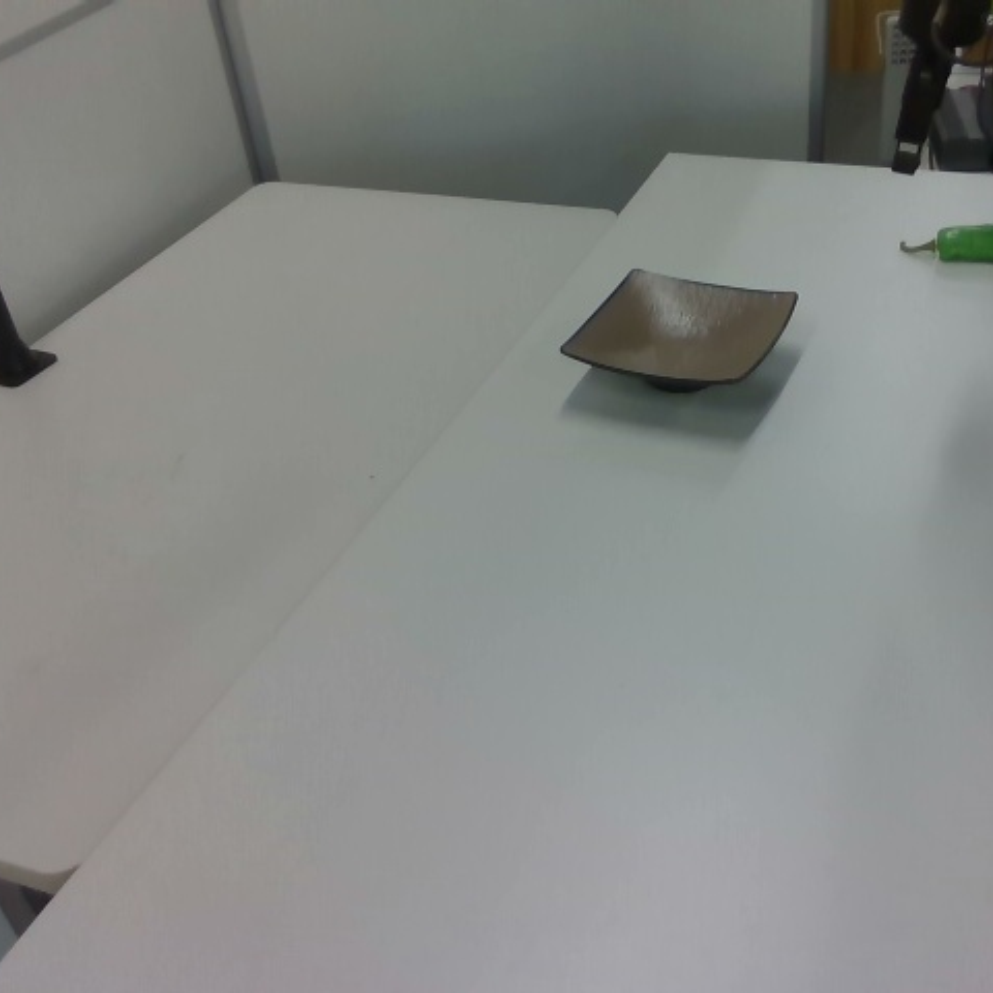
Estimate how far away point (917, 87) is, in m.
1.08
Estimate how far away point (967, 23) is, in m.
1.07
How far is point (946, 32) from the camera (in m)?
1.07
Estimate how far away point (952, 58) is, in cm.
113.3
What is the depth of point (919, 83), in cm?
108.1
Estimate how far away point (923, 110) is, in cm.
109.3
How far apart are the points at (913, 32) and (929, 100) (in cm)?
6.1
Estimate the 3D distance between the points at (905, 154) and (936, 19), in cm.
12.0
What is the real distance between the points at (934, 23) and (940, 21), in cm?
0.6
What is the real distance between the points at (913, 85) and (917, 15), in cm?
5.9
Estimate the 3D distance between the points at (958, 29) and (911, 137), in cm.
9.4
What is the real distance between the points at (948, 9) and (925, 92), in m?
0.07
